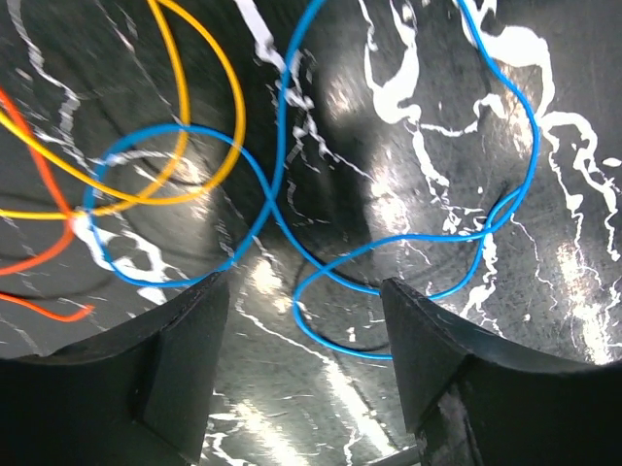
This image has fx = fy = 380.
How far is the spot at pixel (324, 391) beyond the spot at pixel (179, 209) as seen from the camera?
1) 3 cm 2) 4 cm
2) 4 cm
What's the camera's distance to the spot at pixel (178, 129)?
1) 25 cm 2) 8 cm 3) 44 cm 4) 14 cm
4) 14 cm
Tell me how far into the scene the spot at pixel (464, 209) sits, measured from the camera.
1) 16 cm 2) 9 cm 3) 5 cm
1) 16 cm
What's the straight distance from the spot at pixel (178, 129) over to the spot at pixel (179, 209)?
1) 2 cm 2) 3 cm 3) 5 cm
2) 3 cm
i need the depth for the spot at pixel (259, 125)
1) 7 cm 2) 14 cm
2) 14 cm
depth of the spot at pixel (173, 116)
1) 6 cm 2) 14 cm
2) 14 cm
In three-dimensional space, how far apart are the spot at pixel (168, 188) and the spot at pixel (259, 125)?
1) 4 cm 2) 9 cm
1) 4 cm
The spot at pixel (168, 188) is how far from the camera?
1) 15 cm 2) 26 cm 3) 5 cm 4) 8 cm
1) 15 cm
